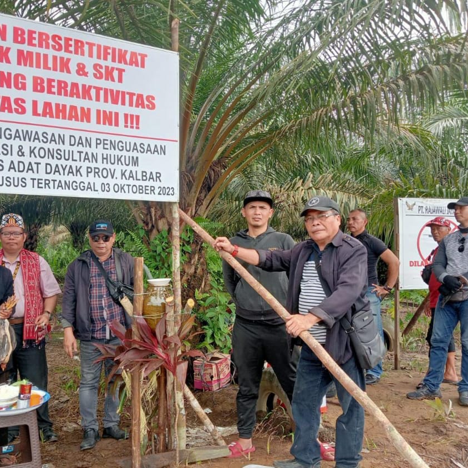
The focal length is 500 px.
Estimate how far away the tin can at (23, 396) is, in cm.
303.1
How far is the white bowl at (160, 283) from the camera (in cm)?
318.0
